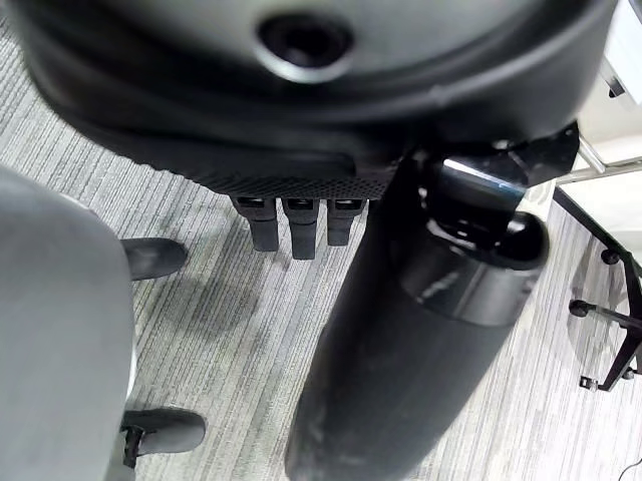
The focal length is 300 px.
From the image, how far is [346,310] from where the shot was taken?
0.237ft

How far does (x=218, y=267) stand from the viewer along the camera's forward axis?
1.918 ft

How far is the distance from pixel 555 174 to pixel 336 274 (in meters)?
0.64

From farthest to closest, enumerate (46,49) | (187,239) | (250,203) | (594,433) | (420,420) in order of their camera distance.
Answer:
(594,433) → (187,239) → (250,203) → (420,420) → (46,49)

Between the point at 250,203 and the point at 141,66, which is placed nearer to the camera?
the point at 141,66

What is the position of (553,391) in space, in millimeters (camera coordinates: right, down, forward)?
(739, 472, 1030)

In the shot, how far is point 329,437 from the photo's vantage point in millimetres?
79

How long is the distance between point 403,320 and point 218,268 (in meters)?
0.58

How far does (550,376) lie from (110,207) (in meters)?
1.31

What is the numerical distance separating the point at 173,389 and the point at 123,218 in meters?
0.32

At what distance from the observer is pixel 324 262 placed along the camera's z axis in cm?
68.2

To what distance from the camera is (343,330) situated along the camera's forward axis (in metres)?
0.07

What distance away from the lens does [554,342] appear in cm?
103.1

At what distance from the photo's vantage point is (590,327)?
44.53 inches

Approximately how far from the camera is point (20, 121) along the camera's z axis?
1.530 ft

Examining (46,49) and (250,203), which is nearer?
(46,49)

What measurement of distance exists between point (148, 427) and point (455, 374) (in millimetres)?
599

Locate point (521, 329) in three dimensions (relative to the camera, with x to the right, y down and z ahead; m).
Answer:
(0.585, 0.243, 0.959)

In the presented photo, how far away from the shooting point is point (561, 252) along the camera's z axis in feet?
3.47

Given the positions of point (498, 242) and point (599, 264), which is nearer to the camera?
point (498, 242)

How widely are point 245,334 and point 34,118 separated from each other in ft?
1.63

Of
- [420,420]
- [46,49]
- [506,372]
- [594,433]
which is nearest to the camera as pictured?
[46,49]

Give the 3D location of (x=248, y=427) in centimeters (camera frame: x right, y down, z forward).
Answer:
(-17.5, 35.1, 60.9)
